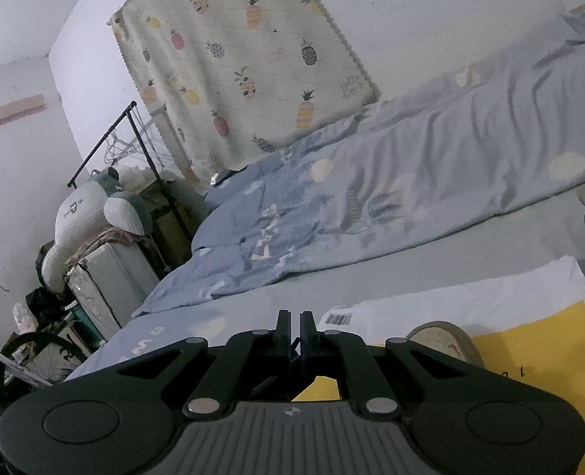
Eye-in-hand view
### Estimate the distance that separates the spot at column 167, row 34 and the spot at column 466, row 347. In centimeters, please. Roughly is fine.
186

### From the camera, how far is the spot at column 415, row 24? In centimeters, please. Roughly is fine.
92

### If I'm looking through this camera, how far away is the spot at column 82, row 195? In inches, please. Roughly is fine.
51

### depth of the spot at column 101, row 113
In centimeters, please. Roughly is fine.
173

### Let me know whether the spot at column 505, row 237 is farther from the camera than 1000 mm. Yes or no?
no

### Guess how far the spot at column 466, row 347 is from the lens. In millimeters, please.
220

